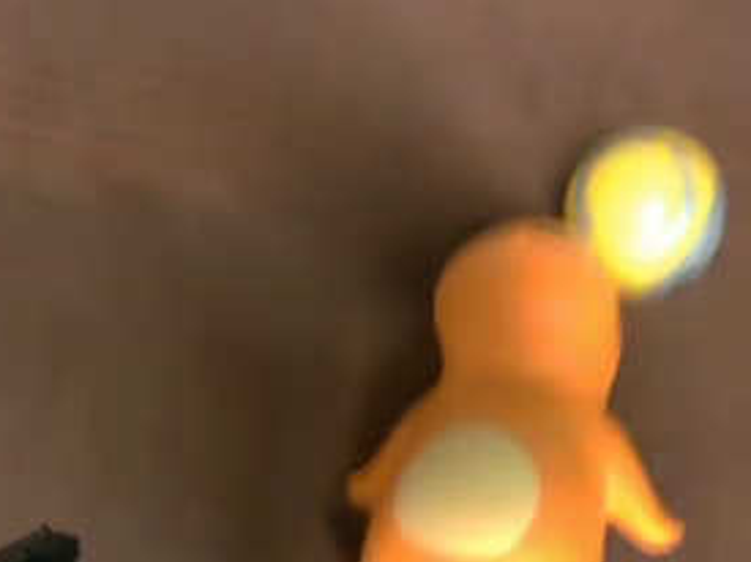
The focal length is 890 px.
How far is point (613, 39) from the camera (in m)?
0.404
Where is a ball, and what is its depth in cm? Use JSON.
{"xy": [643, 189], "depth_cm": 30.4}
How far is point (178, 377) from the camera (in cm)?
30.3
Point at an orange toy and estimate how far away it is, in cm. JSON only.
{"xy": [503, 473], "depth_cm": 24.0}
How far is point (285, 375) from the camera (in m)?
0.310
